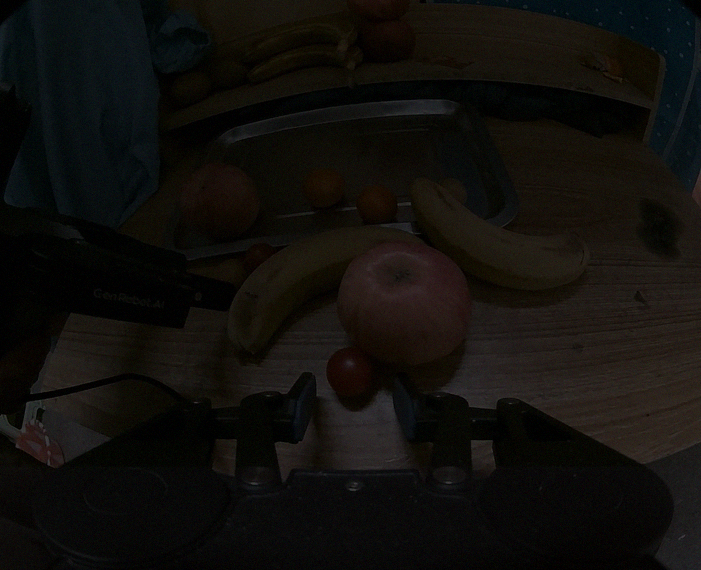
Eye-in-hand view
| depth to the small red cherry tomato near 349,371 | 158 millimetres |
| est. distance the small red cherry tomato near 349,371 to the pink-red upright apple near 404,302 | 45 millimetres |
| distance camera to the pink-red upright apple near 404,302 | 139 millimetres |
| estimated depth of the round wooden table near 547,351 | 162 millimetres |
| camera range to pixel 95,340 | 225 millimetres |
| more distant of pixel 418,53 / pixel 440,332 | pixel 418,53 |
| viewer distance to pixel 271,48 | 301 millimetres |
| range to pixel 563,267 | 165 millimetres |
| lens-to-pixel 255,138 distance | 336 millimetres |
